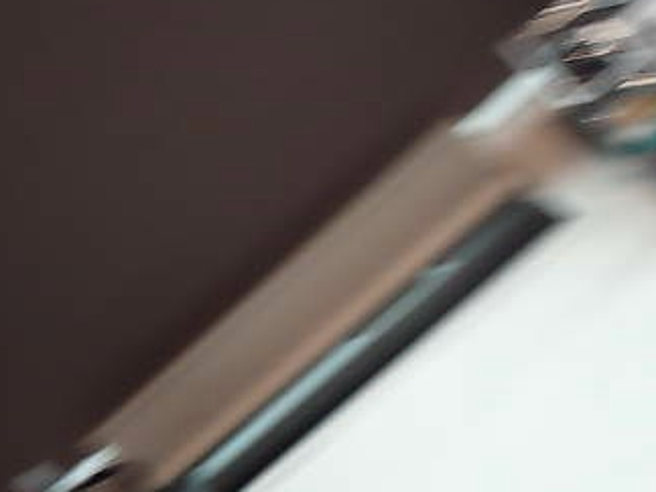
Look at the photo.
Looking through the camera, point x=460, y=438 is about 52.8 centimeters away.
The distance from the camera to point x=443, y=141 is 64.5 centimeters.
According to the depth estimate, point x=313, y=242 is 65.7 centimeters from the camera.
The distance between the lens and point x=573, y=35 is 58.2 centimeters.
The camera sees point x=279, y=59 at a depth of 62.3 centimeters.
